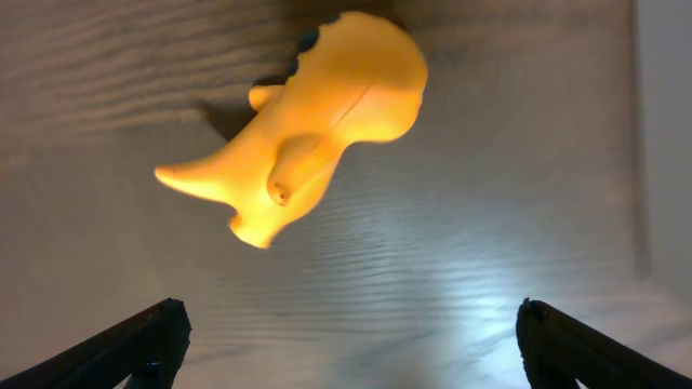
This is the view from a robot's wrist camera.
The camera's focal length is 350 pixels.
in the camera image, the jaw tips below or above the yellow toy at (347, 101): Below.
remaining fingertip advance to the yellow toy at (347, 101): 3.9 inches.
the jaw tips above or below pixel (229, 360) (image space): Above.
